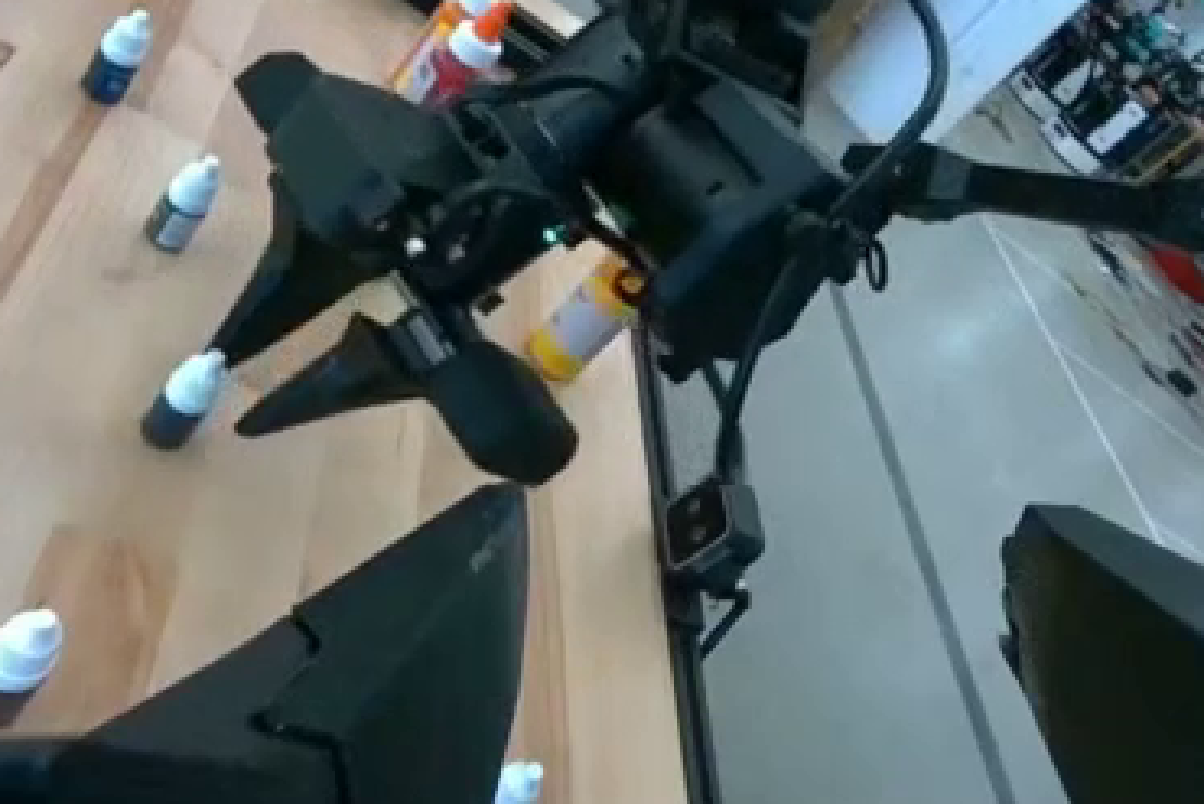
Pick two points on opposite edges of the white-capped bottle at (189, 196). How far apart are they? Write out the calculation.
Actual size ≈ 4.4 cm
Edges: (159, 244), (215, 157)
Size in pixels = √((215 − 159)² + (244 − 157)²) = 103 px
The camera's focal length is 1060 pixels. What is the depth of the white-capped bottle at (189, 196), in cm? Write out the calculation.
Distance from the camera = focal length × actual size ÷ size in pixels = 1060 × 4.4 ÷ 103 = 45.3 cm
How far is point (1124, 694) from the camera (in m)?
0.08
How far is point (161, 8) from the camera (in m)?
0.55
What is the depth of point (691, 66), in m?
0.32
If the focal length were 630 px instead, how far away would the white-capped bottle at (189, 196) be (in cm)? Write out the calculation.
Distance from the camera = focal length × actual size ÷ size in pixels = 630 × 4.4 ÷ 103 = 26.9 cm
